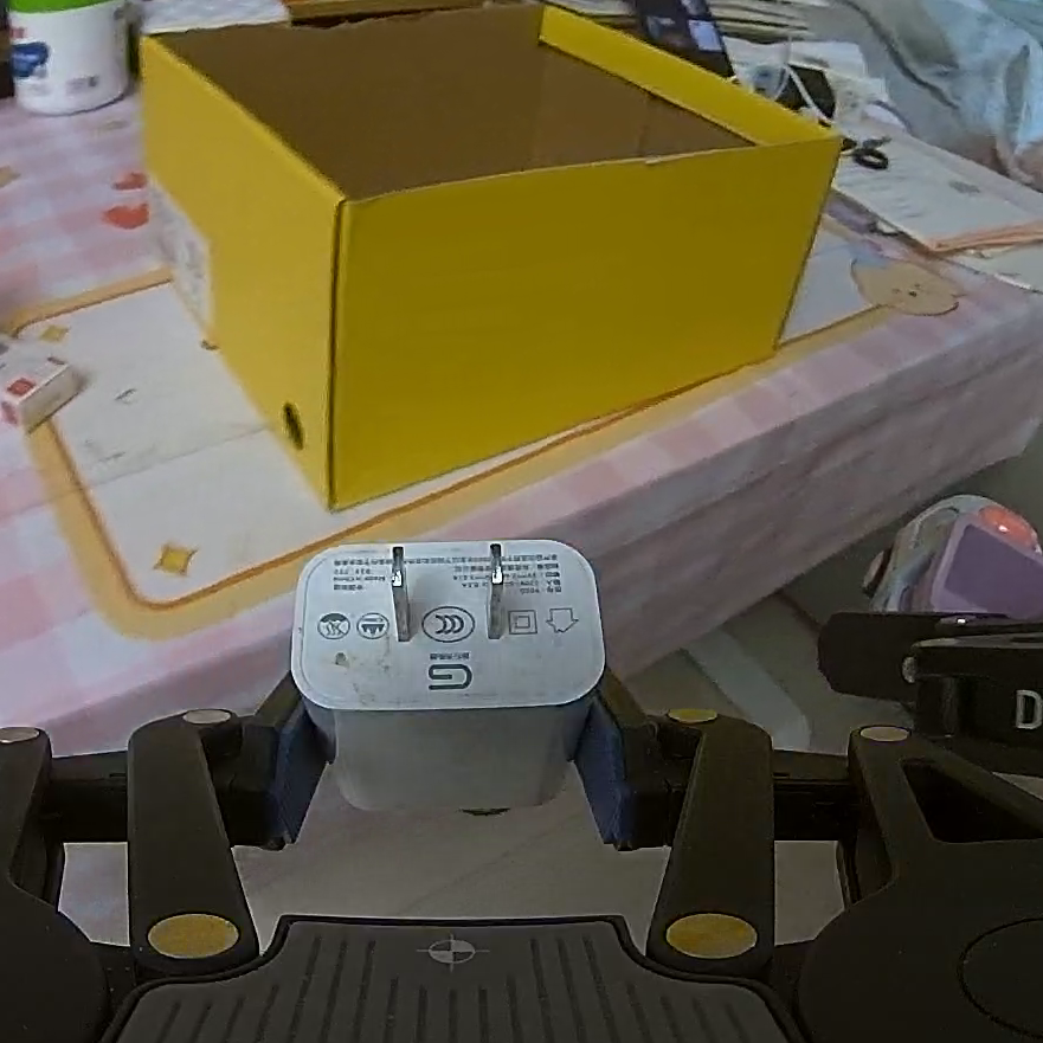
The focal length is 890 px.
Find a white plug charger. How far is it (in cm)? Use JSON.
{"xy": [449, 670], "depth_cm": 11.4}
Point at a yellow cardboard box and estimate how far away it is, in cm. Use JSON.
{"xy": [455, 237], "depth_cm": 26.2}
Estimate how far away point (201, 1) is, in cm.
65.7
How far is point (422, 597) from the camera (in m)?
0.120
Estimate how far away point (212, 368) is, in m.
0.371
